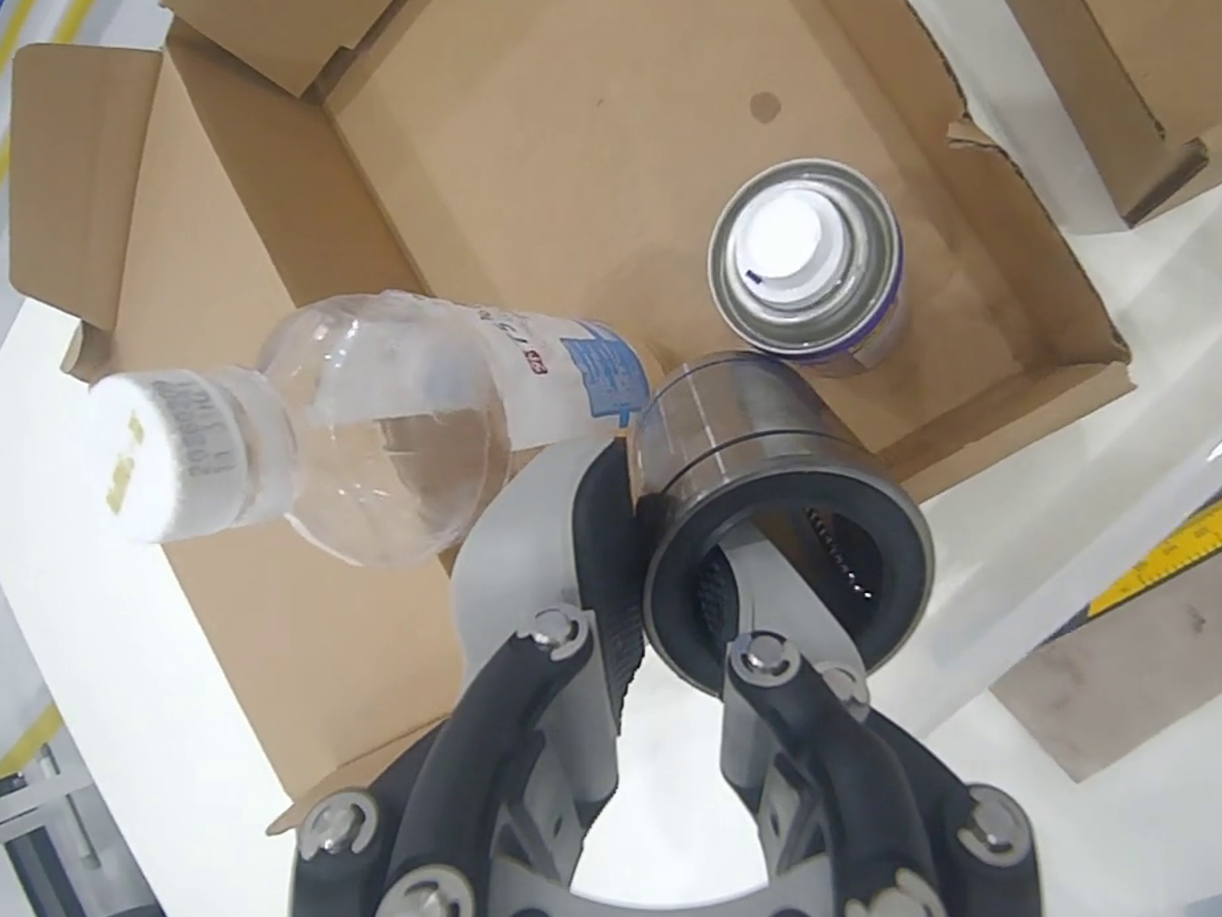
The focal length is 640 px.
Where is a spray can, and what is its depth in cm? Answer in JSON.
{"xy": [810, 278], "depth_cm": 12.8}
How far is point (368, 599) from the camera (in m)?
0.270
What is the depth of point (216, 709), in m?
0.414
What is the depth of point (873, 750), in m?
0.078
